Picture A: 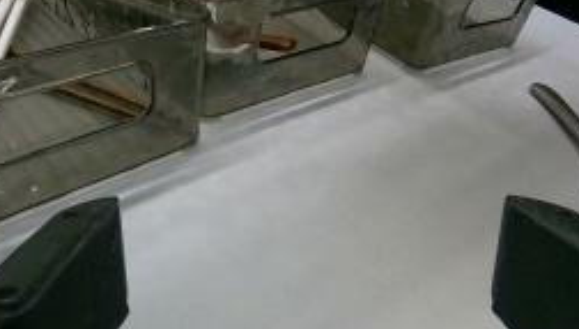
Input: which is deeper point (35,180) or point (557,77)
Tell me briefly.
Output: Point (557,77), I'd say.
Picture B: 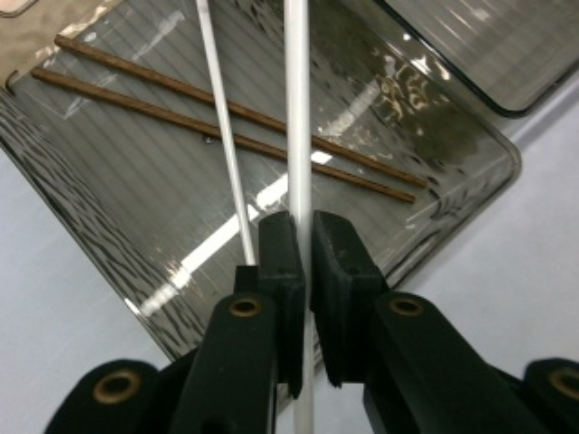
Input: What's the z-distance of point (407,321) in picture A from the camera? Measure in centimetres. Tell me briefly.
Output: I'd say 21.7 centimeters.
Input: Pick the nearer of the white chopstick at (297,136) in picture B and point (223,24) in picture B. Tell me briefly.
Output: The closer one is the white chopstick at (297,136) in picture B.
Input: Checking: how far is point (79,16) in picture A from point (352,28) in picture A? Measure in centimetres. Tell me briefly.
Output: approx 18.9 centimeters
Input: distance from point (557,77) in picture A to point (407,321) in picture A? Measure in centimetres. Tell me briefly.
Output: Around 32.3 centimeters.
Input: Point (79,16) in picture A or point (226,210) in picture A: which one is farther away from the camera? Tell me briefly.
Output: Point (79,16) in picture A, by depth.
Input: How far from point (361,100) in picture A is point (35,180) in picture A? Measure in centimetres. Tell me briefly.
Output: About 22.0 centimeters apart.
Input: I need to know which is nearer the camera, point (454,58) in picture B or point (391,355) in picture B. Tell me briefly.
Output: Point (391,355) in picture B is closer.
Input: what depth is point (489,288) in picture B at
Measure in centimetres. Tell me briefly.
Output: Point (489,288) in picture B sits about 22.5 centimeters away.
